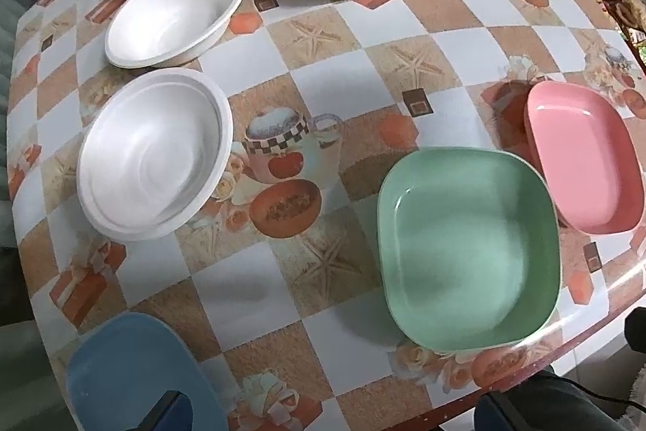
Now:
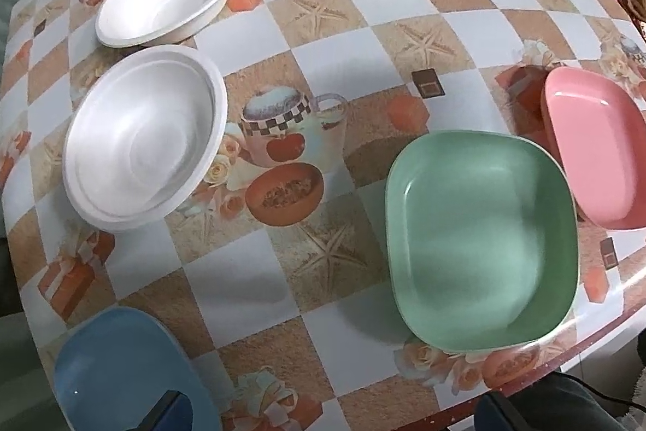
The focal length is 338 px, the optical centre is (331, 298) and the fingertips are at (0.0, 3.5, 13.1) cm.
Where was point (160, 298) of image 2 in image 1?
[169, 305]
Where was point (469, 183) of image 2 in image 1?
[456, 196]
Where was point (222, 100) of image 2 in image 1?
[228, 121]
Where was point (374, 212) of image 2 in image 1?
[368, 224]
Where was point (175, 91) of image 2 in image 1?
[181, 111]
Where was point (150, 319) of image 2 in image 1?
[161, 325]
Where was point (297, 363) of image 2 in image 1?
[298, 365]
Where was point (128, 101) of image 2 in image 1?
[138, 120]
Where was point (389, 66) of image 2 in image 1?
[381, 86]
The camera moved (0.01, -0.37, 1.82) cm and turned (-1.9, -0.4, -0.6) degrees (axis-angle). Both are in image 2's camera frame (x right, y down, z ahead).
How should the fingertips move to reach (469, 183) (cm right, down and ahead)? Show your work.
Same point in image 1: (456, 196)
Lens distortion: too large to triangulate
Depth by eye ≈ 20.6 cm
Right of the camera ≈ 9.4 cm
Down from the camera ≈ -7.8 cm
Offset = (right, down, depth) - fingertips = (9.4, -7.8, 20.6) - (0.0, 3.5, 13.1) = (9.4, -11.3, 7.5) cm
Between the fingers? no
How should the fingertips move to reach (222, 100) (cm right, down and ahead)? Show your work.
Same point in image 1: (228, 121)
Lens distortion: too large to triangulate
Depth by eye ≈ 15.6 cm
Right of the camera ≈ -6.0 cm
Down from the camera ≈ -11.0 cm
Offset = (right, down, depth) - fingertips = (-6.0, -11.0, 15.6) - (0.0, 3.5, 13.1) = (-6.0, -14.5, 2.5) cm
Between the fingers? no
